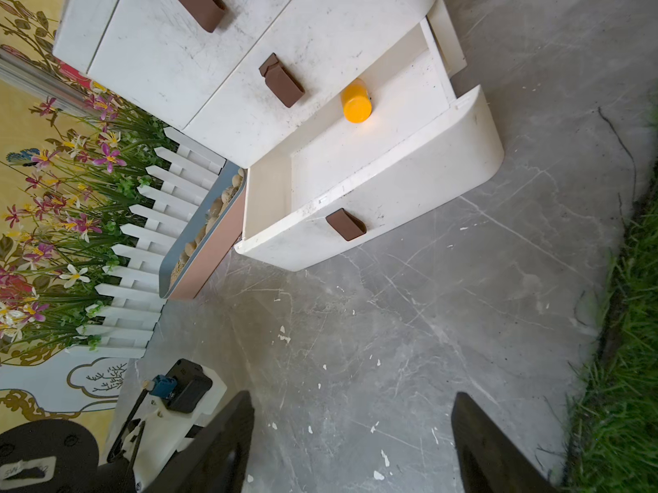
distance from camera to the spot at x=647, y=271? approximately 14.5 cm
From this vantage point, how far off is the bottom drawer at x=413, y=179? approximately 21.6 cm
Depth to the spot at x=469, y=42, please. approximately 28.7 cm
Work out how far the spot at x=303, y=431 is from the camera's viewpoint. approximately 26.7 cm
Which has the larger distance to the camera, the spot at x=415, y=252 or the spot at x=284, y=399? the spot at x=284, y=399
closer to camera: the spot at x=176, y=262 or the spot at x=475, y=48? the spot at x=475, y=48
